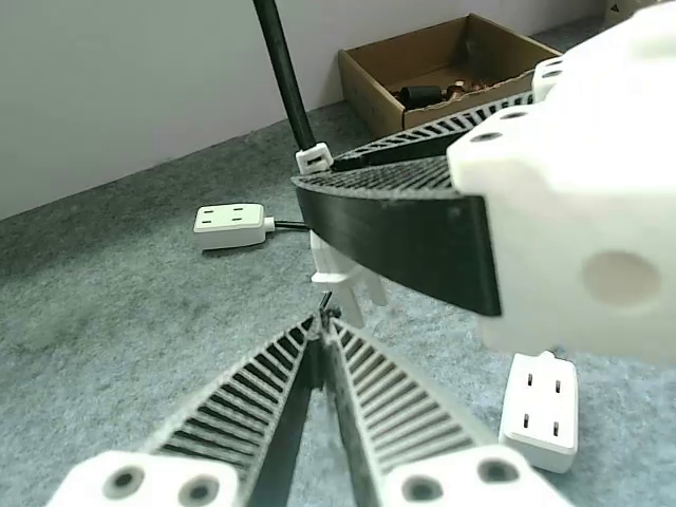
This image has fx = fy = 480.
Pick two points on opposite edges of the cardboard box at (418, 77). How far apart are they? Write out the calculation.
Real size: about 18.0 cm
Edges: (346, 98), (540, 43)
Size in the image = sqrt((540 - 346)^2 + (98 - 43)^2) = 202 px
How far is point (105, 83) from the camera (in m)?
0.40
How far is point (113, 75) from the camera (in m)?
0.40
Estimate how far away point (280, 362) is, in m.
0.11
